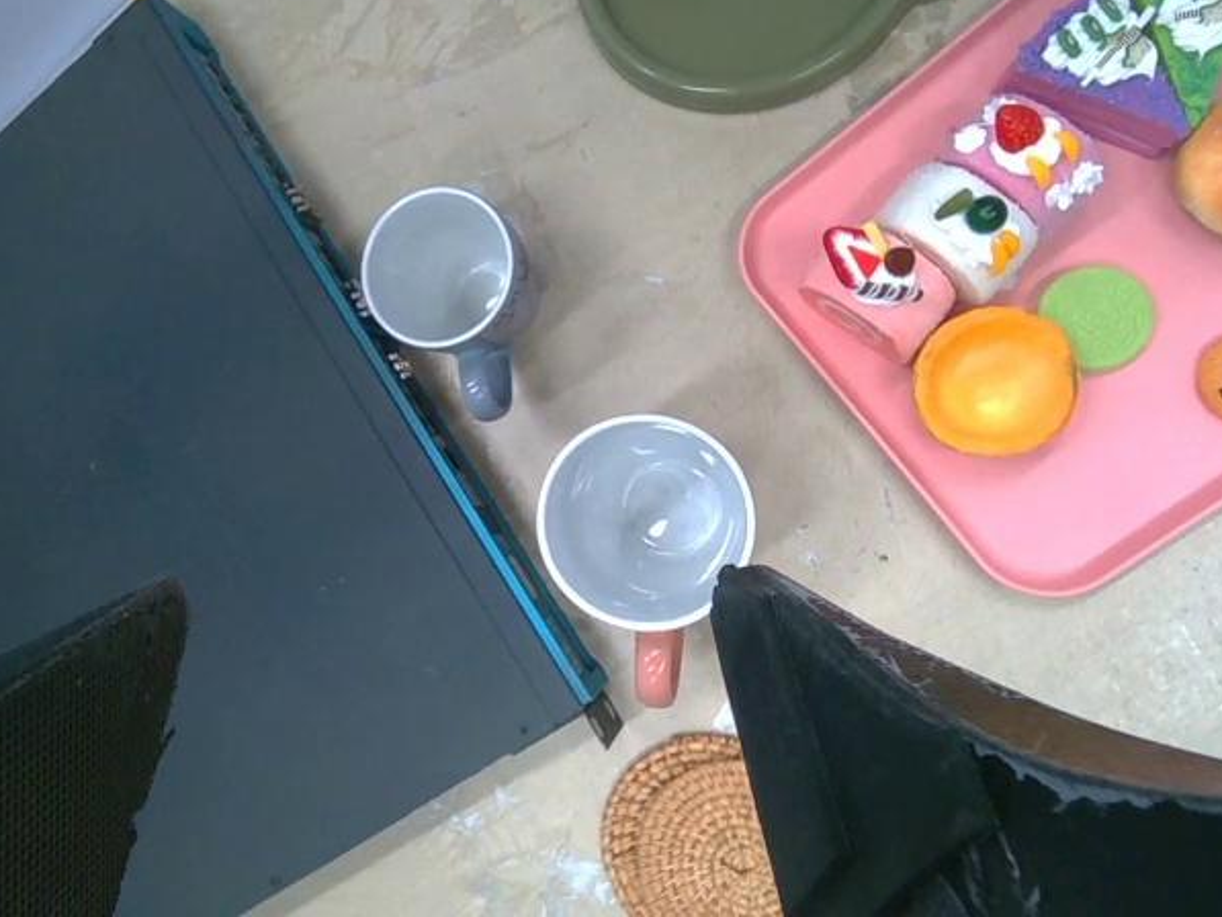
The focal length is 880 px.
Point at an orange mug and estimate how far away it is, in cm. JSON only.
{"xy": [643, 520], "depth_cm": 37.9}
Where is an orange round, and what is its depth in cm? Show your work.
Location: (997, 377)
Opposite edges: (995, 306), (995, 457)
Apparent size = 457 - 306 = 151 px
Actual size ≈ 6.3 cm
Depth = focal length * actual size / apparent size = 880 * 6.3 / 151 = 36.7 cm
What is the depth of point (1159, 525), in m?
0.365
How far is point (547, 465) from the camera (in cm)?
44.6
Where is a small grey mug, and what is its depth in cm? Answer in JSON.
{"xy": [447, 273], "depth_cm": 39.9}
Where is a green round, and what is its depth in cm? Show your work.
Location: (1098, 314)
Opposite edges: (1072, 271), (1133, 356)
Apparent size = sqrt((1133 - 1072)^2 + (356 - 271)^2) = 105 px
Actual size ≈ 4.3 cm
Depth = focal length * actual size / apparent size = 880 * 4.3 / 105 = 36.0 cm
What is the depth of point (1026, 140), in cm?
33.4
